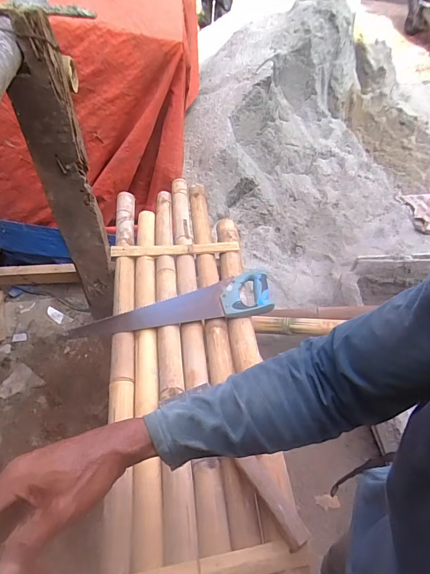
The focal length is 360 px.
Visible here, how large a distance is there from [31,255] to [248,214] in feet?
3.99

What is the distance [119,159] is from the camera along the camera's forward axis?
4.488ft

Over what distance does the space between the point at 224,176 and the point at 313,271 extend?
29.25 inches

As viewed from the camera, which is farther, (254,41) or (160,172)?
(254,41)

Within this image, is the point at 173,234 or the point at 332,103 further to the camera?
the point at 332,103

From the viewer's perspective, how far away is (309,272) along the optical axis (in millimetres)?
2049

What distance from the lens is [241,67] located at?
2.05m

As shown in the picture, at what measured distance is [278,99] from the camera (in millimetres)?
2086

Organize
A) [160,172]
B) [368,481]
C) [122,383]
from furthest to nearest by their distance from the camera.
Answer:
[160,172]
[122,383]
[368,481]

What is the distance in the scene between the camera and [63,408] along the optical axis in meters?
1.53

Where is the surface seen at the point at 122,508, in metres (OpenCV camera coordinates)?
(-0.155, 0.372, 0.600)

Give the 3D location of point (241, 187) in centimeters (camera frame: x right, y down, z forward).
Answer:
(15.6, -58.8, 211.8)

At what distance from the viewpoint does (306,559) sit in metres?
0.54

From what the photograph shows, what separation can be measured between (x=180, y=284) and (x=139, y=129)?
26.37 inches

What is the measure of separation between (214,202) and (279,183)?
514mm

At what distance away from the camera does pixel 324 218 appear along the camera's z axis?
2.29 meters

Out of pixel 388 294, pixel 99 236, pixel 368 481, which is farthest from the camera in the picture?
pixel 388 294

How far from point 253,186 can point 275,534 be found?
6.227 feet

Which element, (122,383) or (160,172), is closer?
(122,383)

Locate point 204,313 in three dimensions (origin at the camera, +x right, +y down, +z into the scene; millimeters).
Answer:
(-25, 63, 850)

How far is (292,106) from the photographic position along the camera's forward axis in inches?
85.51

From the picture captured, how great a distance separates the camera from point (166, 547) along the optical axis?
1.876 feet

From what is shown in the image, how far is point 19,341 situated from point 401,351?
1.87 meters
